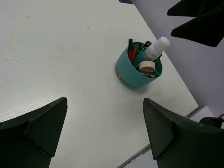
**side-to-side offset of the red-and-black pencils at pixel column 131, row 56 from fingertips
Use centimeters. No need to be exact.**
7 to the right

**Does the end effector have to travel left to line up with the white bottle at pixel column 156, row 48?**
Nope.

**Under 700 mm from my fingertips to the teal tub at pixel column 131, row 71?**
Yep.

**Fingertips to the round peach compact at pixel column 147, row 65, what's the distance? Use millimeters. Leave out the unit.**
289

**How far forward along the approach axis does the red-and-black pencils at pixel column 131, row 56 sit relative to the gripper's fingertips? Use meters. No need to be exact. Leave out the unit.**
0.27

